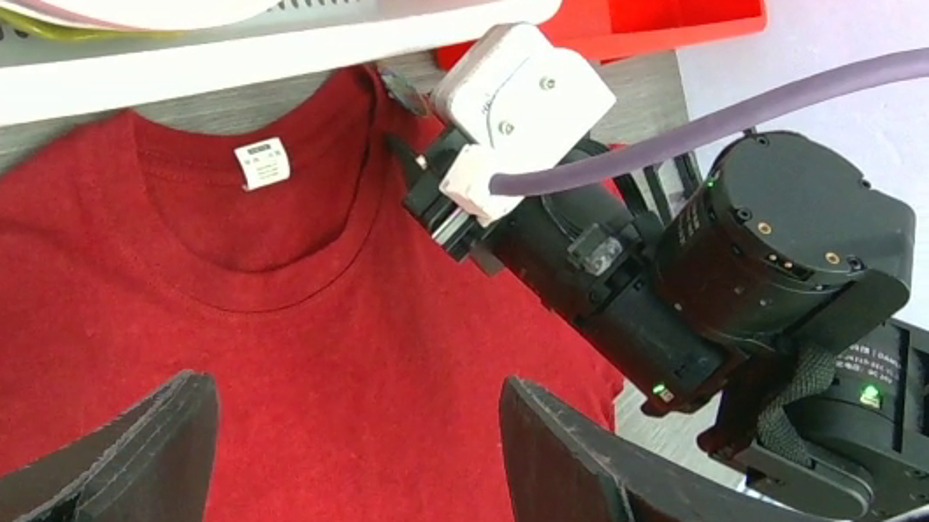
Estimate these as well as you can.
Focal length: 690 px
Along the approach direction, how far is the round black motor casing near 792,229 past the fingertips, in m? 0.072
L/R offset to the round black motor casing near 792,229 from the tips, in m? Use signs: + is right. 0.136
